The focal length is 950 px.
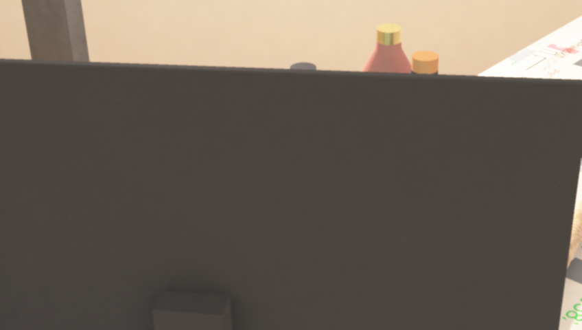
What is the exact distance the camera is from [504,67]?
1809 millimetres

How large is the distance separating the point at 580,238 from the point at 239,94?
2.484ft

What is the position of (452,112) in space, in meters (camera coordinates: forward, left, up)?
(0.638, -0.108, 0.035)

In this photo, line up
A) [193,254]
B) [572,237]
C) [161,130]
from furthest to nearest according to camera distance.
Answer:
[572,237] > [193,254] > [161,130]

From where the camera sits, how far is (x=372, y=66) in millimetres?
1153

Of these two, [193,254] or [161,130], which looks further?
[193,254]

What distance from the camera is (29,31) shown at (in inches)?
107.44

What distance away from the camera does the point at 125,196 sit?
2.339 ft

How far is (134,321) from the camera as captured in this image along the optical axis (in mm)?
771

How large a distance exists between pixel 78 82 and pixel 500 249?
1.060 ft

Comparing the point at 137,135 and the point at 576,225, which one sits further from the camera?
the point at 576,225

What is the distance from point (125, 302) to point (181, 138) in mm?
161

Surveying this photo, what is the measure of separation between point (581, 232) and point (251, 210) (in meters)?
0.71

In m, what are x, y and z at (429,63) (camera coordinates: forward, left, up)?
(1.055, -0.154, 0.112)

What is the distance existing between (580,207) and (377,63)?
38.6 cm

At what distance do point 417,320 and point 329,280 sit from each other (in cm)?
7.4

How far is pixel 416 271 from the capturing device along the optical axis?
0.70m

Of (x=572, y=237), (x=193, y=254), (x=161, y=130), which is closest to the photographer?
(x=161, y=130)

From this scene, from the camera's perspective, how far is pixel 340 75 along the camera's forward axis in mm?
638

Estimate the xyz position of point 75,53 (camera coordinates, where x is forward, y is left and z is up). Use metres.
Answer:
(2.622, 0.592, 0.307)

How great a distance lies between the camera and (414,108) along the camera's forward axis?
25.21 inches

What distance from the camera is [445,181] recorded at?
664mm

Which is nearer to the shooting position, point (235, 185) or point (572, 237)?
point (235, 185)
